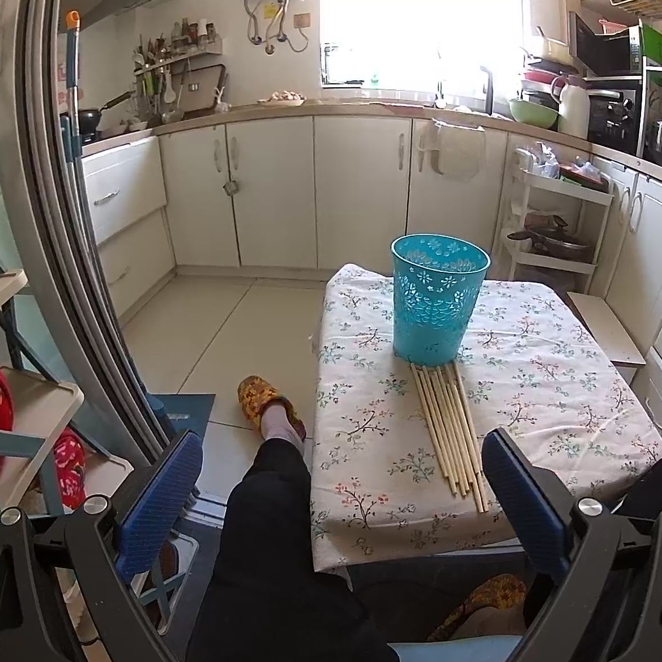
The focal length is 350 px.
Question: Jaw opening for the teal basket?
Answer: To grasp the teal basket, the gripper must open about 10.8 centimetres.

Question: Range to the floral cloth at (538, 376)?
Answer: Seen from the camera, the floral cloth at (538, 376) lies at a depth of 46.3 centimetres.

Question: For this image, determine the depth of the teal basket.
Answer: From where the picture was taken, the teal basket is about 39.2 centimetres away.

